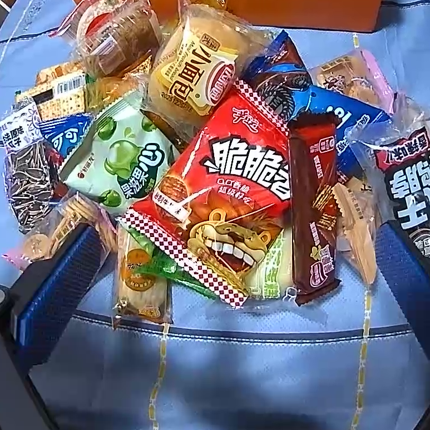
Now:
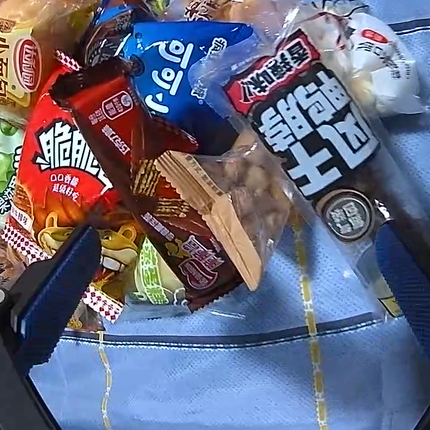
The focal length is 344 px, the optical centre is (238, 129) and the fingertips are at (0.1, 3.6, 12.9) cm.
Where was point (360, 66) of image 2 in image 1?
out of view
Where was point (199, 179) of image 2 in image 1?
[352, 206]
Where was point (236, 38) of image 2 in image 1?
[376, 118]
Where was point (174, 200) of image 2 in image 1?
[330, 217]
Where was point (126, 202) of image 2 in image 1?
[301, 212]
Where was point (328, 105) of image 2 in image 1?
out of view
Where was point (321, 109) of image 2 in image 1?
[427, 178]
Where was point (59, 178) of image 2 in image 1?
[227, 183]
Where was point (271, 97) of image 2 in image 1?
[403, 164]
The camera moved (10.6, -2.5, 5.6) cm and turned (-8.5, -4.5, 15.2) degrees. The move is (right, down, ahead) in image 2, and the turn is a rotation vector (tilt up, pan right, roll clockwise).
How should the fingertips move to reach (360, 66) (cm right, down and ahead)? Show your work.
Match in image 1: out of view, so can't triangulate
Depth by eye ≈ 14.3 cm
Right of the camera ≈ 5.4 cm
Down from the camera ≈ -2.8 cm
From the fingertips = (right, down, depth) − fingertips = (5.4, -2.8, 14.3) − (0.1, 3.6, 12.9) = (5.3, -6.4, 1.4) cm
Between the fingers? no
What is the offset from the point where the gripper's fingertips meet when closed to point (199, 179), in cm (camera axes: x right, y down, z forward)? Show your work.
Match in image 1: (352, 206)
Lens distortion: small
Corrected for the turn = (352, 206) rotated by (8.5, 4.5, -15.2) degrees = (390, 119)
Disparity in x = 390 − 199 = 191 px
Pixels from centre = 390 − 238 = 152 px
Depth = (focal length × move right − pixels from centre × move ahead) / disparity = (344 × 10.6 − 152 × 5.6) / 191 = (3646.4 − 851.2) / 191 = 2795.2 / 191 = 14.6 cm
Right of the camera = (x − centre x) × depth / focal length = (199 − 238) × 14.6 / 344 = -1.7 cm
Down from the camera = (y − centre y) × depth / focal length = (179 − 129) × 14.6 / 344 = 2.1 cm
From the fingertips = (right, down, depth) − fingertips = (-1.7, 2.1, 14.6) − (0.1, 3.6, 12.9) = (-1.8, -1.5, 1.7) cm
Between the fingers? no
